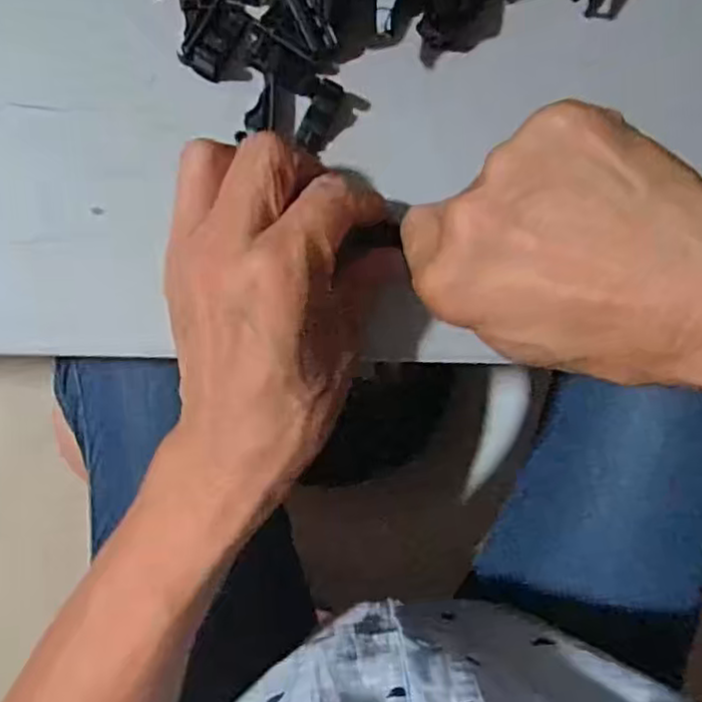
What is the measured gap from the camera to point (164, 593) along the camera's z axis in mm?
253

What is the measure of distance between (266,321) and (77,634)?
0.147 metres

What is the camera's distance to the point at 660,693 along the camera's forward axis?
0.293 metres

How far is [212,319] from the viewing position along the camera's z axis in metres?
0.224

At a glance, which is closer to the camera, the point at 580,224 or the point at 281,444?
the point at 580,224

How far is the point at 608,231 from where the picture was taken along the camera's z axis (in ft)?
0.647

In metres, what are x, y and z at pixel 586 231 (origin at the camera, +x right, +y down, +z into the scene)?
(0.067, -0.035, 0.199)

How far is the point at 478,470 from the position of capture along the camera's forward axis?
671 mm

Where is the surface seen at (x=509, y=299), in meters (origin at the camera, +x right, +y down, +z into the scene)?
(0.048, -0.016, 0.209)

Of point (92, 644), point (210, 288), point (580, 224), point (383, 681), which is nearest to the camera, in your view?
point (580, 224)

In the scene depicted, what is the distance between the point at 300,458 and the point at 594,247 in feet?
0.394

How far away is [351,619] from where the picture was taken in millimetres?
373

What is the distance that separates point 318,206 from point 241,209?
0.026 m

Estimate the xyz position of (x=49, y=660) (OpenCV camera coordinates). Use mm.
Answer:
(-117, 119, 272)

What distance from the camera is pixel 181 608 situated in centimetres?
25.6

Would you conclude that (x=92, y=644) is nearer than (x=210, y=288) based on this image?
No

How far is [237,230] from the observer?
22.1 centimetres

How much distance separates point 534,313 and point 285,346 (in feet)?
0.255

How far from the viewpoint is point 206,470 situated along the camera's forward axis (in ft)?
0.802

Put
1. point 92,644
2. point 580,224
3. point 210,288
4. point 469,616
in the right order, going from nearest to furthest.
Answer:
point 580,224
point 210,288
point 92,644
point 469,616

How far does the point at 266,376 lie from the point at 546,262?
9.5 cm

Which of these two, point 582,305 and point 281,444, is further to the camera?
point 281,444

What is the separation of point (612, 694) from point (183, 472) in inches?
7.85
